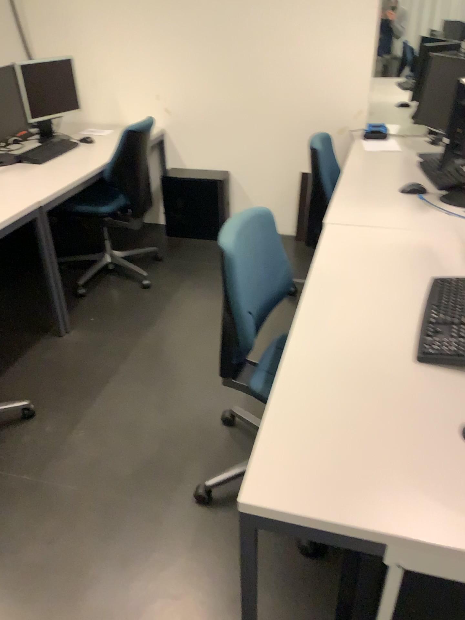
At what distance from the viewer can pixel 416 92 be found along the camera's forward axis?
2916 millimetres

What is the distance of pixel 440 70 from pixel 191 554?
2.68 m

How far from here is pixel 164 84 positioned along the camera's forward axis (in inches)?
141

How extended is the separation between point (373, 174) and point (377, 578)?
7.34 ft

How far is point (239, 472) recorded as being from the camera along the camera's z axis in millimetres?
1885

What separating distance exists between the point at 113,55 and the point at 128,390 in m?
2.47

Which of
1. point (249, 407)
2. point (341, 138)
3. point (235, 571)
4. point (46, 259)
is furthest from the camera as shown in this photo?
point (341, 138)

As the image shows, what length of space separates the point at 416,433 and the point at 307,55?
287cm

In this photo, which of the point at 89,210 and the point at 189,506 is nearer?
the point at 189,506

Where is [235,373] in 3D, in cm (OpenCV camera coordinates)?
(1, 23, 171)

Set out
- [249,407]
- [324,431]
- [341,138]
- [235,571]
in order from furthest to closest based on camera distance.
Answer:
1. [341,138]
2. [249,407]
3. [235,571]
4. [324,431]

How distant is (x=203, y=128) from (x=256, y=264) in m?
2.36

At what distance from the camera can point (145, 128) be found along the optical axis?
3473mm

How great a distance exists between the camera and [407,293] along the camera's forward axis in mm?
1596

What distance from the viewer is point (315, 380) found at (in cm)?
123

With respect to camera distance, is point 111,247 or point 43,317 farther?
point 111,247

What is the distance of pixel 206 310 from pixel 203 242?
108cm

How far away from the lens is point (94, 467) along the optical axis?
195 cm

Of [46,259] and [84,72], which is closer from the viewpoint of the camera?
[46,259]

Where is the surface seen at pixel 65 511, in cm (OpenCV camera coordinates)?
(-57, 72, 178)

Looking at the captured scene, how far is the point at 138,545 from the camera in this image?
1666mm

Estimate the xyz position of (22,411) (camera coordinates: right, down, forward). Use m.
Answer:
(-0.89, 0.46, 2.19)

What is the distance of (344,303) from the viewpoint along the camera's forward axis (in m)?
1.56
